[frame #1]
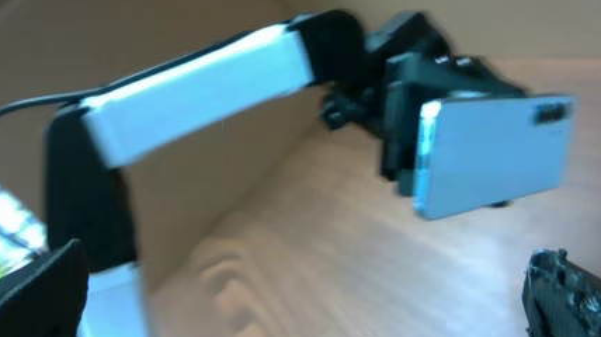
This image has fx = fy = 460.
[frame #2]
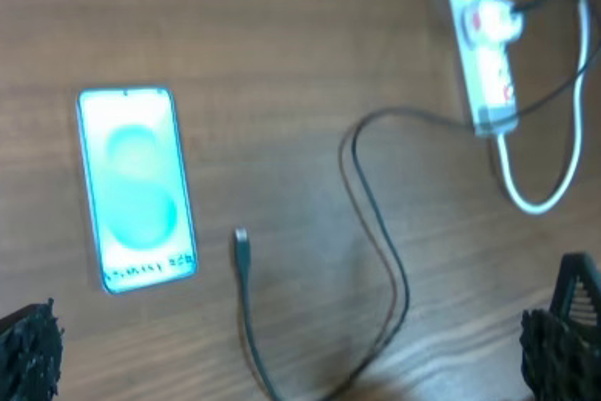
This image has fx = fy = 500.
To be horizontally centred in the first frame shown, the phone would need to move left.
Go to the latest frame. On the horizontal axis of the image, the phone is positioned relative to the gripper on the left.
